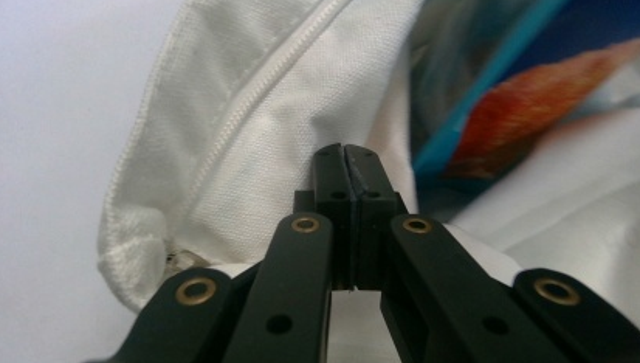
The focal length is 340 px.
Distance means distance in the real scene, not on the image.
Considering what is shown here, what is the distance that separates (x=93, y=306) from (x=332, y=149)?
121 mm

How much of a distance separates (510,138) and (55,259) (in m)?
0.196

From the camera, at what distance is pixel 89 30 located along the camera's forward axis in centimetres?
20.3

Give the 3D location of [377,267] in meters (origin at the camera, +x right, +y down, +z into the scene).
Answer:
(0.015, 0.023, 0.089)

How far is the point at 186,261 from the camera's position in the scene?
0.430ft

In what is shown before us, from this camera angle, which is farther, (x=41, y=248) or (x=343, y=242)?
(x=41, y=248)

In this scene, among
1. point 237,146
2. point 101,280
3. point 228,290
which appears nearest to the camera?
point 228,290

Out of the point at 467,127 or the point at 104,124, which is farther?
the point at 104,124

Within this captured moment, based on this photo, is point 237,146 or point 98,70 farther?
point 98,70

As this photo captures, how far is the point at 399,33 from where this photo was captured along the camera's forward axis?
0.119 meters

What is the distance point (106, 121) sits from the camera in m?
0.178

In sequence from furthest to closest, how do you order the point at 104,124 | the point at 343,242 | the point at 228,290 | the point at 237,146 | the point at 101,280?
the point at 104,124 → the point at 101,280 → the point at 237,146 → the point at 343,242 → the point at 228,290

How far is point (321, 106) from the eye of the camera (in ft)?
0.348

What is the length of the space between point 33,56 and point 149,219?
155 mm

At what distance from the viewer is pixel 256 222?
0.365 feet

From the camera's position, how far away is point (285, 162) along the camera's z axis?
111 millimetres

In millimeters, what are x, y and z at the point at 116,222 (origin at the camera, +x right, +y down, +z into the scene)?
(-63, 13, 104)

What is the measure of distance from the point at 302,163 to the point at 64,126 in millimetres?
143

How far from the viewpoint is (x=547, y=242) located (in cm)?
17.0

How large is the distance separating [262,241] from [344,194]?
41mm

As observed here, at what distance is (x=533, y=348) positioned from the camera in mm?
48

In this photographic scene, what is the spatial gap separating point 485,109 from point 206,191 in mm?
95

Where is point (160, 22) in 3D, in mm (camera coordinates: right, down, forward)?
(-102, -102, 214)
